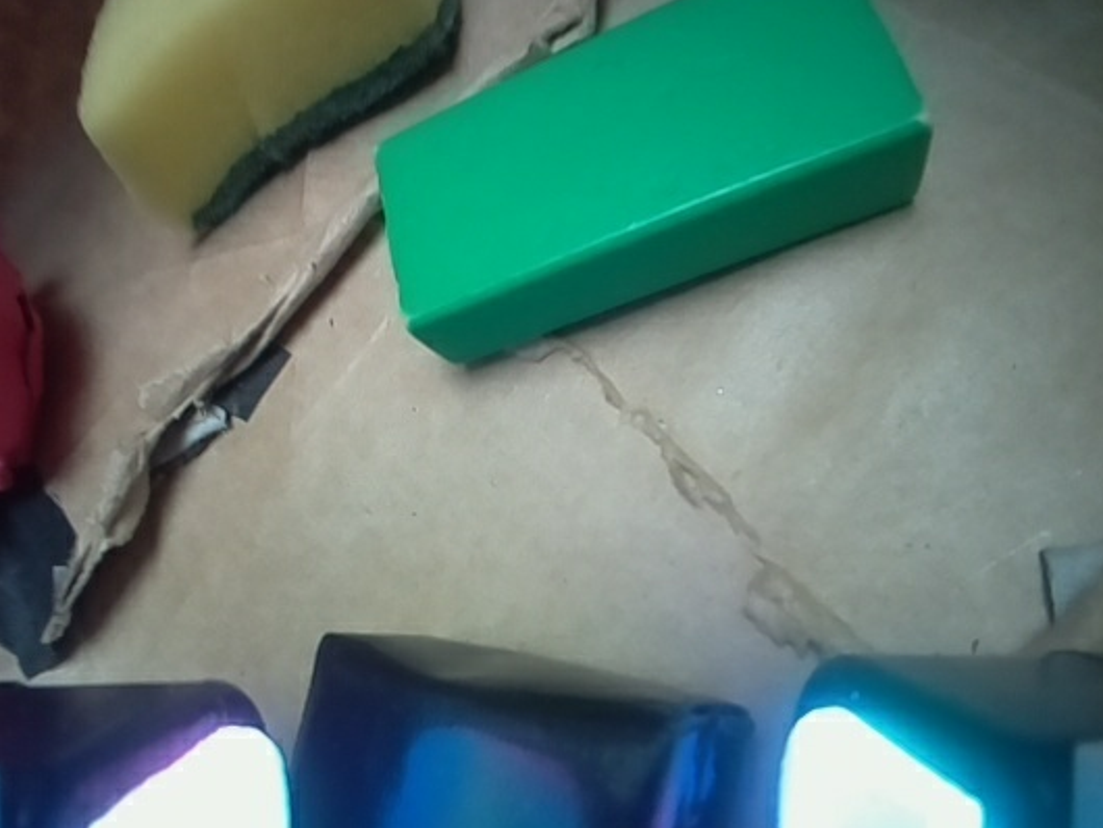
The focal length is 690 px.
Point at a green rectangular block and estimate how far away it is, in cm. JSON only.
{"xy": [746, 119], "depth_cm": 7.1}
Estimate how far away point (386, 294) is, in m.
0.106
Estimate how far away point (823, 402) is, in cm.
7.7
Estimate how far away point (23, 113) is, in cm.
14.5
